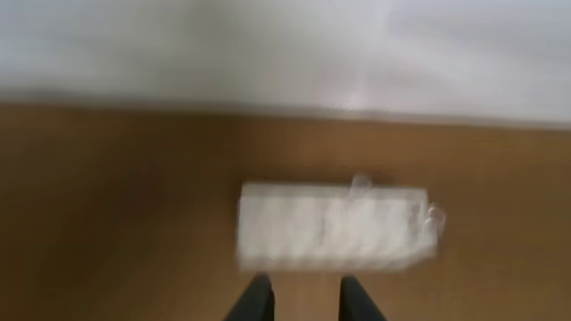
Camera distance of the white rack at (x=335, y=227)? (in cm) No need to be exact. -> 35
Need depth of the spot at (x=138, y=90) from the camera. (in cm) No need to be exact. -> 46
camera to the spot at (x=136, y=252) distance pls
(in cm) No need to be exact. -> 42
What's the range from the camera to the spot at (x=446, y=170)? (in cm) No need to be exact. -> 48
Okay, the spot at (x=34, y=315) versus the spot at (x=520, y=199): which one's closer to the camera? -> spot at (x=34, y=315)
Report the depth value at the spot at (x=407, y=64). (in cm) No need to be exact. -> 41
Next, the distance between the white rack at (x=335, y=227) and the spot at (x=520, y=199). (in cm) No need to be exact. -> 28
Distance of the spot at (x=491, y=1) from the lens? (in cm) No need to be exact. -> 33
